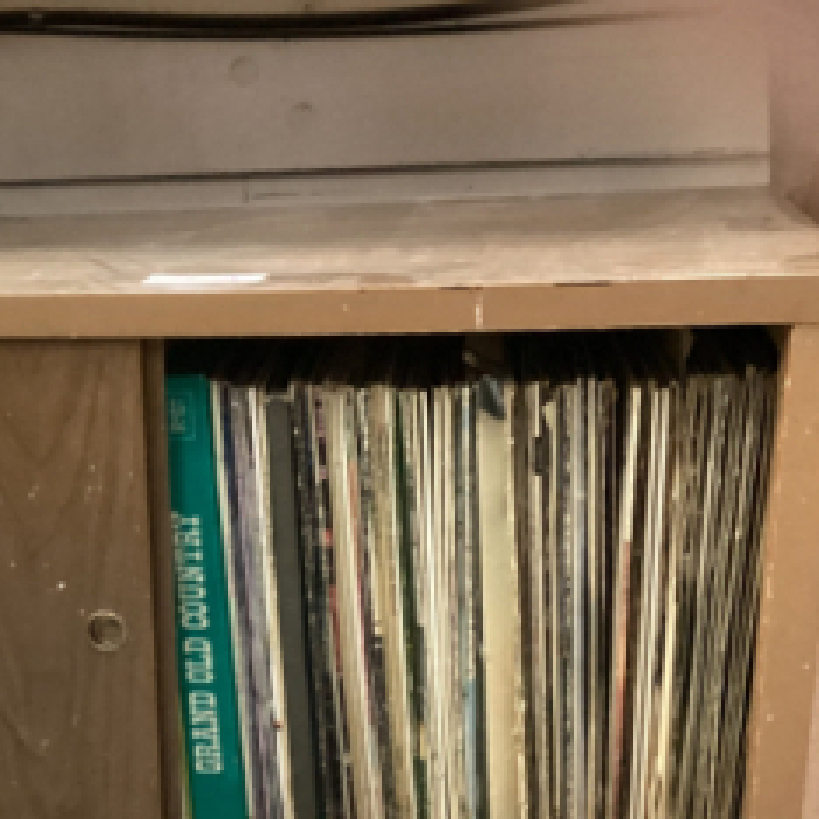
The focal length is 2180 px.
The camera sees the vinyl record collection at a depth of 1.4 m.
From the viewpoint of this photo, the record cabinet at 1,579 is 1.4 m away.
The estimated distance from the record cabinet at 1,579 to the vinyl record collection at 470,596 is 0.3 m.
